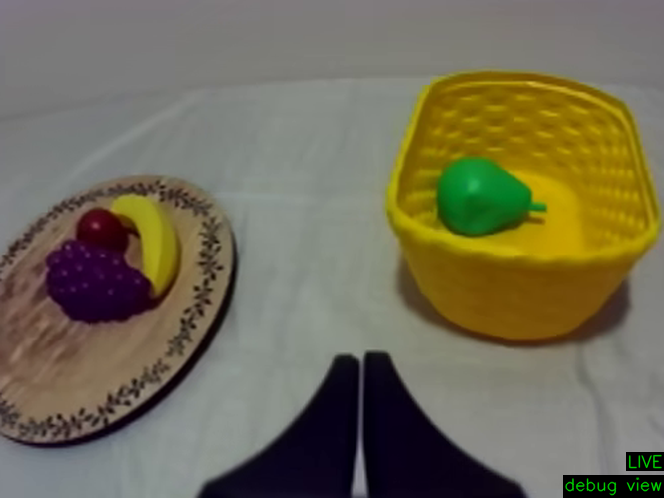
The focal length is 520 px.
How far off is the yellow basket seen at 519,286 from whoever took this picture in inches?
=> The depth is 11.2 in.
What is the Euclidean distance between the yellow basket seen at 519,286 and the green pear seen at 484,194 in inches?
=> They're about 5.1 in apart.
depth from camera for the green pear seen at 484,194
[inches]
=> Estimated at 15.6 in.
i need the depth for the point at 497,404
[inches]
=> Depth: 12.5 in.
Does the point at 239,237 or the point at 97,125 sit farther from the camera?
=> The point at 97,125 lies farther out.
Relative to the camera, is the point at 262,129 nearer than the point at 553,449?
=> No
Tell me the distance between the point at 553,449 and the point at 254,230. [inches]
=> About 12.1 in, straight-line.
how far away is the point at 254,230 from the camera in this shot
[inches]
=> Close to 18.2 in.
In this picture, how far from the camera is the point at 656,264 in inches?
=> It's 14.6 in away.
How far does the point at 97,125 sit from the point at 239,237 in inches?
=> Straight line: 13.8 in.
